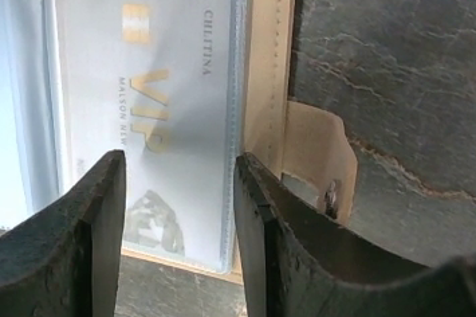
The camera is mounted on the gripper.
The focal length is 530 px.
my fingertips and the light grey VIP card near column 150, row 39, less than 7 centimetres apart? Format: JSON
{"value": true}
